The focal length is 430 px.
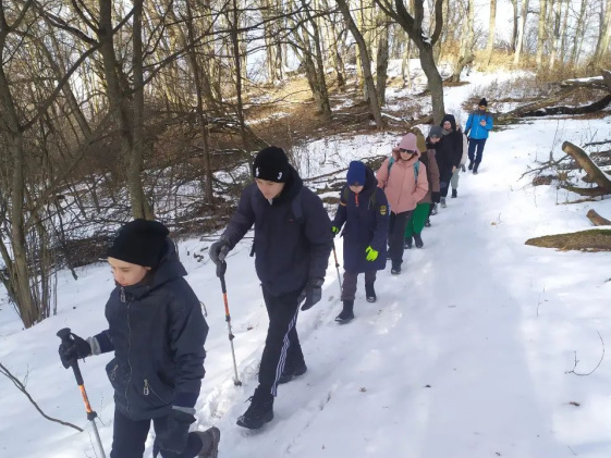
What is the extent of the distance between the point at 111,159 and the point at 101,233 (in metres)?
2.12

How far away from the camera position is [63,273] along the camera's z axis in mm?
10641

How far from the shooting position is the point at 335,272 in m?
6.30

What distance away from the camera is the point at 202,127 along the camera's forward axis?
1121cm

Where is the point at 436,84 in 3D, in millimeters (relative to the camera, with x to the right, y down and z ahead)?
(4121, -4570, 13585)

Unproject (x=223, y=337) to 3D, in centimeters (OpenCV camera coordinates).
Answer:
(-98, 131, 515)

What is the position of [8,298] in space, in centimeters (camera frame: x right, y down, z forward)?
(-688, 161, 988)

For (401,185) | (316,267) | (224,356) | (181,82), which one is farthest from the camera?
(181,82)

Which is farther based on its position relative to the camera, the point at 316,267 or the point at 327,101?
the point at 327,101

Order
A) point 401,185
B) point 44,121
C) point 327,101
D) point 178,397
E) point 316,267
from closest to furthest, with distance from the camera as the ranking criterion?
point 178,397
point 316,267
point 401,185
point 44,121
point 327,101

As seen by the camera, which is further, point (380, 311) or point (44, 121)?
point (44, 121)

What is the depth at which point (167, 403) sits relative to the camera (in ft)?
7.91

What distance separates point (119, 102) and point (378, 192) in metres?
3.54

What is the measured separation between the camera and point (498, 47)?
53907 millimetres

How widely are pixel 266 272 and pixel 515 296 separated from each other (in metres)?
2.81

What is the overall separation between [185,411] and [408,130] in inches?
662

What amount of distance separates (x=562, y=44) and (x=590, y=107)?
79.9ft

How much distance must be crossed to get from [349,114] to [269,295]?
19.0 metres

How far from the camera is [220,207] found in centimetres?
1191

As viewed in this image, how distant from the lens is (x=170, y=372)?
240cm

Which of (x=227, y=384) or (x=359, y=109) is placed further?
(x=359, y=109)

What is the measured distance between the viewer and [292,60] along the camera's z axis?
43646mm

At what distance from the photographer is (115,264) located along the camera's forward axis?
2.18 meters
